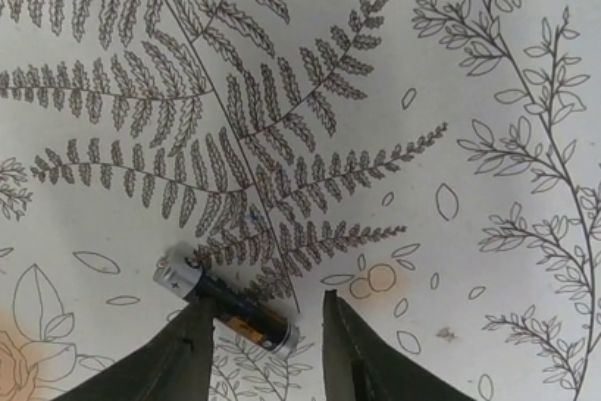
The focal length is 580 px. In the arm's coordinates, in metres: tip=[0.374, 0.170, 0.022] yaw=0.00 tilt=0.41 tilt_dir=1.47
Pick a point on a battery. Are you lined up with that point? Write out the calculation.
Battery: at (178, 272)
Spot straight below the gripper: (266, 289)
Gap right in the picture ≈ -0.023 m
Gap up in the picture ≈ 0.006 m
Picture right, in the arm's axes = (cos(yaw), sin(yaw)) = (cos(0.00), sin(0.00)) = (1.000, 0.000)
Picture up, in the arm's axes = (-sin(yaw), cos(yaw)) = (0.000, 1.000)
Move = gap right * picture right + gap up * picture up = -0.023 * (1.000, 0.000) + 0.006 * (0.000, 1.000) = (-0.023, 0.006) m
New position = tip + move = (0.374, 0.170) + (-0.023, 0.006) = (0.351, 0.176) m
Length of the move = sqrt((-0.023)^2 + 0.006^2) = 0.024 m
Lined up (within 0.02 m)? 0.024 >= 0.02, so no
